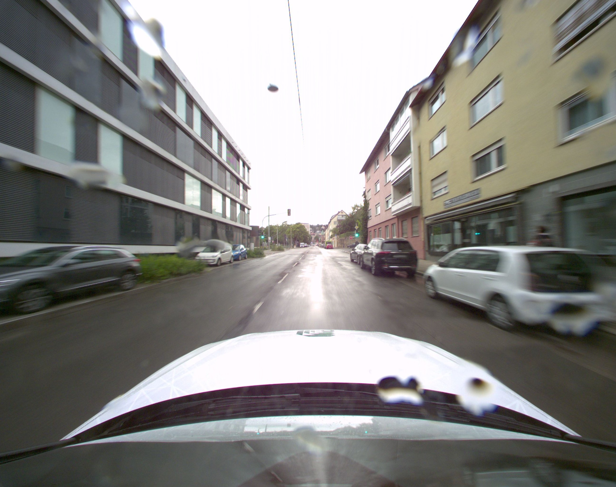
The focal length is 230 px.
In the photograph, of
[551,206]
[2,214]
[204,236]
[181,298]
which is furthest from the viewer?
[204,236]

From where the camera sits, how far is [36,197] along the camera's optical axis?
31.8 feet

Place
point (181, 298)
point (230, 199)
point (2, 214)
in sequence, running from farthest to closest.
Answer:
point (230, 199) → point (2, 214) → point (181, 298)

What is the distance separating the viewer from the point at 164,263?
10.0 meters

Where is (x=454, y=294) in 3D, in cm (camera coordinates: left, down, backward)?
(-333, 120, -539)

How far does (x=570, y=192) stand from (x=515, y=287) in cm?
562

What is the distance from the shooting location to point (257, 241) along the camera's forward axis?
50709 mm

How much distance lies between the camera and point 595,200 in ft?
24.1

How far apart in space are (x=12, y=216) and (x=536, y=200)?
19.5m

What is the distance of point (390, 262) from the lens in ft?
33.5

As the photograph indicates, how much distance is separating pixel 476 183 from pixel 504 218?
245cm

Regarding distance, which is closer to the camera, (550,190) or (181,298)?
(181,298)

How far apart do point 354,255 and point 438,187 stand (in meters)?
7.19

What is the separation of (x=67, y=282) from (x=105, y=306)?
1.48m

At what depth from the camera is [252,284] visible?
8.51m

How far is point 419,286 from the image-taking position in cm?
805

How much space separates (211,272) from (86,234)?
6288 millimetres

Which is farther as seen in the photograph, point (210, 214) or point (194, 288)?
point (210, 214)

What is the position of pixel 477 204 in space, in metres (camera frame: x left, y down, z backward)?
(-7.72, -1.73, -10.77)

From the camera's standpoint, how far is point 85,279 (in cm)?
662

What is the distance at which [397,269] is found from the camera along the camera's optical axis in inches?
408

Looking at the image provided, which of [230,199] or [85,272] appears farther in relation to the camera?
[230,199]

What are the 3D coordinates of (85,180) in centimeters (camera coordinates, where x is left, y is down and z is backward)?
(1125, -302, -1142)
